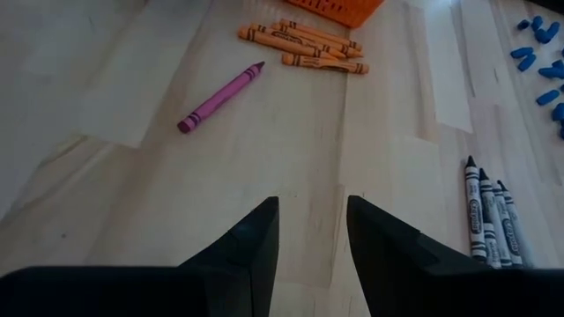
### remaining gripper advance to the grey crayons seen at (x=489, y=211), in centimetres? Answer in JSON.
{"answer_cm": 10.4}

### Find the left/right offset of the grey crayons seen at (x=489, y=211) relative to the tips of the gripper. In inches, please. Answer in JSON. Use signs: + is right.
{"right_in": 6.1}

